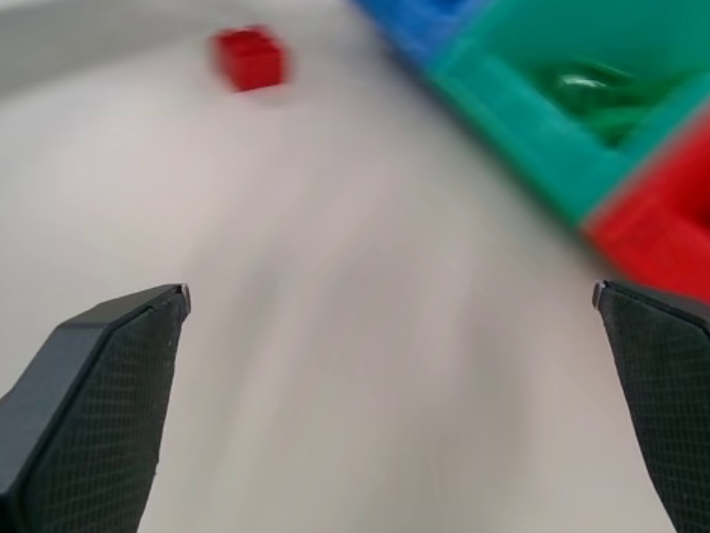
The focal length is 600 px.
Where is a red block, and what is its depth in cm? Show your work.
Pixel: (249, 55)
Edges: (217, 62), (285, 54)
Span in pixels = √((285 - 217)² + (62 - 54)²) = 68 px
Real span ≈ 3.6 cm
Distance from the camera = focal length · real span / span in pixels = 600 · 3.6 / 68 = 31.8 cm
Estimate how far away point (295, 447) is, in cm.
17.5
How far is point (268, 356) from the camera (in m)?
0.20
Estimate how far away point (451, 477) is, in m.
0.17
